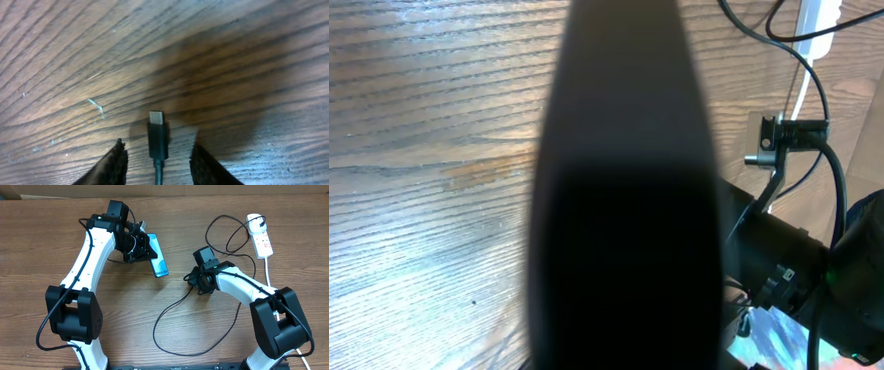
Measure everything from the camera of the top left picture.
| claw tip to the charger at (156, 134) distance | 1.2 centimetres |
